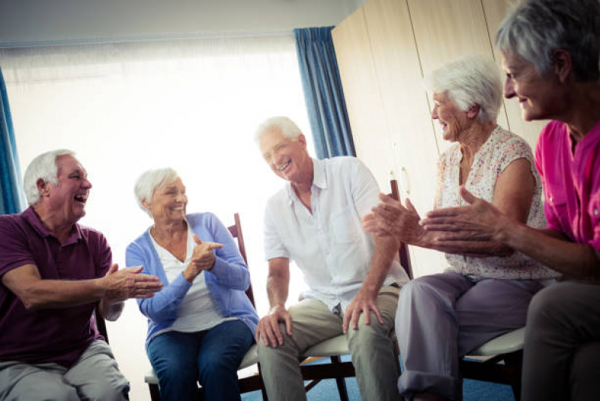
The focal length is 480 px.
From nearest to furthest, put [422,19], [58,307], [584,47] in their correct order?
1. [584,47]
2. [58,307]
3. [422,19]

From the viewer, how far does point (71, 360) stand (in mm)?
1798

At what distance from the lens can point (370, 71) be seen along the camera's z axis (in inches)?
142

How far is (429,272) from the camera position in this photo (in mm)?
3266

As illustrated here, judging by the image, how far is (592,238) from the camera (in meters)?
1.19

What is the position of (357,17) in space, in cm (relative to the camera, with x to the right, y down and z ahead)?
(44, -140, 365)

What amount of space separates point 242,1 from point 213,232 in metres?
2.44

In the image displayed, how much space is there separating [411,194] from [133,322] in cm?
208

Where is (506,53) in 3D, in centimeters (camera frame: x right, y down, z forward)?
(52, -37, 119)

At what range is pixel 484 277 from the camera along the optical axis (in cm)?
152

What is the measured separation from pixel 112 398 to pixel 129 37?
2.58m

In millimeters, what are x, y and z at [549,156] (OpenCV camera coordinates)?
(678, -118, 1297)

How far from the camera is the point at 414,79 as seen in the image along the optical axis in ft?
10.5

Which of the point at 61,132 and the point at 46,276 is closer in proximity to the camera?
the point at 46,276

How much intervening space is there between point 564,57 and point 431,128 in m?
2.02

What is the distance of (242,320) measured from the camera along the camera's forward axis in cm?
198

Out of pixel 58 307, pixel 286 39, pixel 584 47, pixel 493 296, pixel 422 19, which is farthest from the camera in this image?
pixel 286 39

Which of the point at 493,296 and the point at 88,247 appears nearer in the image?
the point at 493,296

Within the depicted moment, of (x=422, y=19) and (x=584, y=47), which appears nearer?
(x=584, y=47)

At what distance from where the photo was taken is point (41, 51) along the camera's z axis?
3.12m

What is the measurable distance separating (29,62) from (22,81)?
135 millimetres

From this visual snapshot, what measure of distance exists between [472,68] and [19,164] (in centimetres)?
272

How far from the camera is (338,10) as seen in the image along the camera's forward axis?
4.26m
